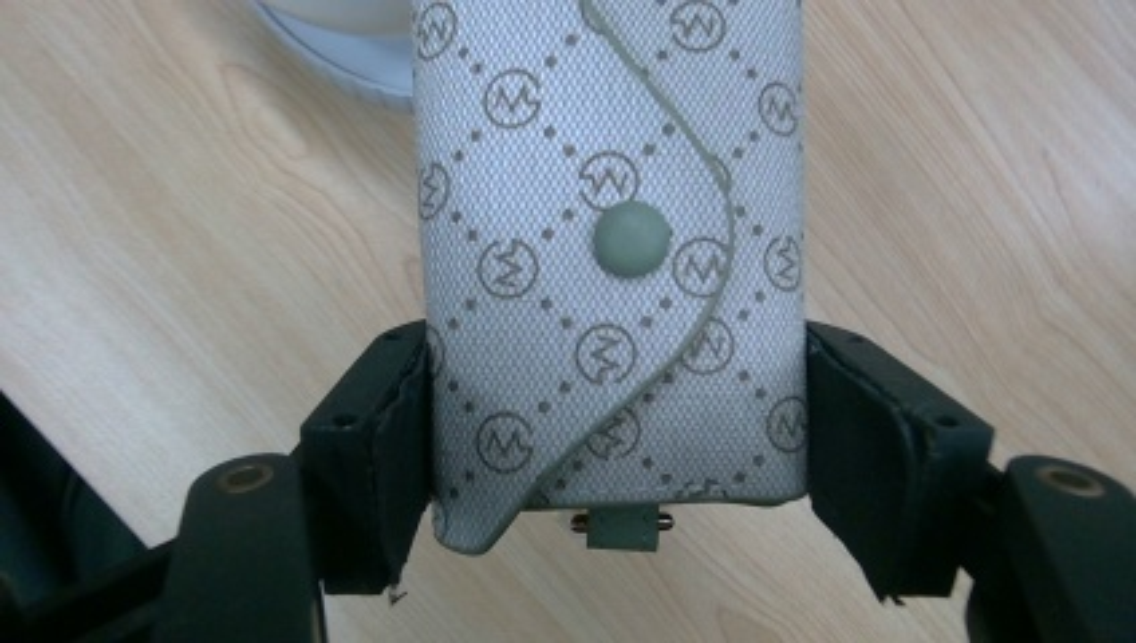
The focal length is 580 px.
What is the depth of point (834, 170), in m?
0.23
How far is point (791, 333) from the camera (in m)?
0.08
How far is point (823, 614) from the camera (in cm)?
22.4
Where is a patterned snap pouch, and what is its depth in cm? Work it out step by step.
Position in the image: (609, 269)
Opposite edges: (427, 277), (802, 268)
Apparent span = √((802 - 427)² + (277 - 268)²) = 375 px
Real span ≈ 5.3 cm
Distance from the camera = focal length · real span / apparent span = 580 · 5.3 / 375 = 8.2 cm
